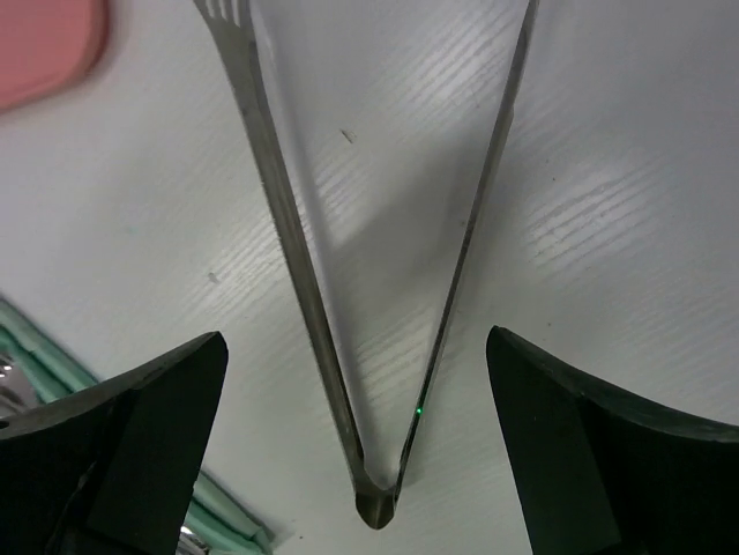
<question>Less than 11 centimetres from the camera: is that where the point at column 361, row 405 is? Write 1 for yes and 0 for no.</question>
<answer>0</answer>
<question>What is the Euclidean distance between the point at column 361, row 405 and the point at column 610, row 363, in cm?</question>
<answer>11.3 centimetres</answer>
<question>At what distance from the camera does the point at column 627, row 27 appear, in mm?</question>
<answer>158 millimetres</answer>
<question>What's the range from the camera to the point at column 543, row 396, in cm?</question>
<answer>10.2 centimetres</answer>
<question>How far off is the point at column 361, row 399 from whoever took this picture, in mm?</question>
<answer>219 millimetres</answer>
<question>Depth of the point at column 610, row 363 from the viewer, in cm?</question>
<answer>19.4 centimetres</answer>
